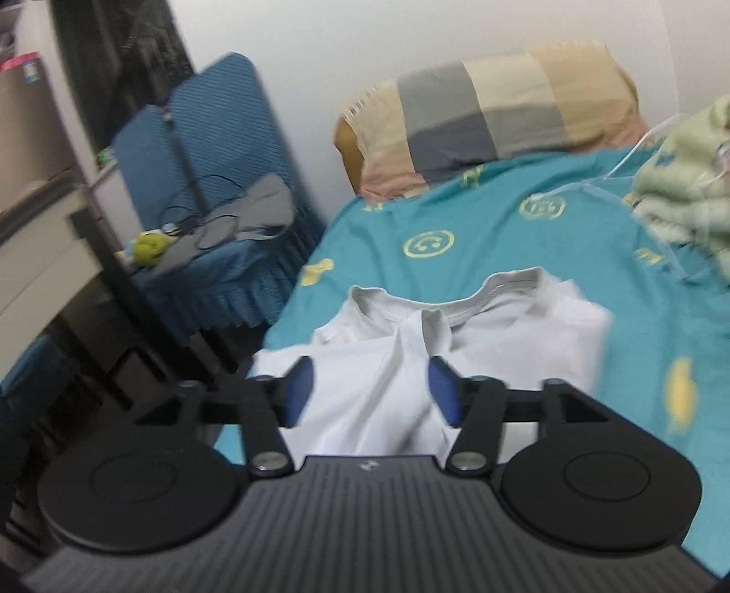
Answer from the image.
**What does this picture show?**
A gripper reaches toward a crumpled white piece of cloth on a bed with a teal smiley-face sheet and a checked pillow, with blue chairs to the left.

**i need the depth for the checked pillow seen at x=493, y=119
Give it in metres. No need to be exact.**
0.62

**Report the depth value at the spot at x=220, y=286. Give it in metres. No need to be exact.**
0.84

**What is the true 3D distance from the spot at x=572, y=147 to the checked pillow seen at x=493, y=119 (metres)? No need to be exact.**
0.18

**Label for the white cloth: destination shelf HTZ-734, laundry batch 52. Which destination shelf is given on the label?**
The destination shelf is HTZ-734.

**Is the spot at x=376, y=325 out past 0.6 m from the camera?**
No.

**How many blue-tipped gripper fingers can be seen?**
There are two blue-tipped gripper fingers.

